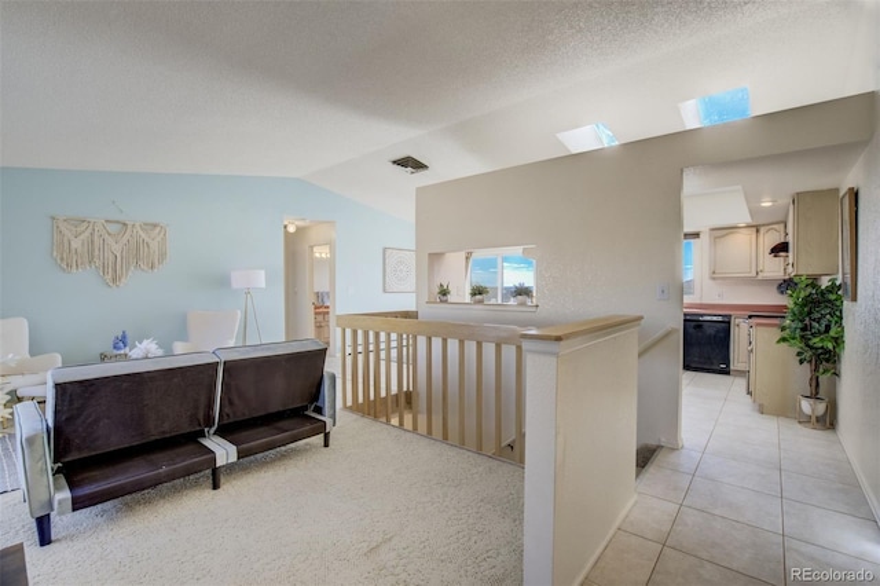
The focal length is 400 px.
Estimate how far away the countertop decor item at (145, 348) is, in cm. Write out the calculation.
Edges: (127, 353), (162, 349)
Actual size ≈ 32.2 cm
Size in pixels = √((162 − 127)² + (353 − 349)²) = 35 px
Distance = focal length × actual size / size in pixels = 400 × 32.2 / 35 = 368.0 cm
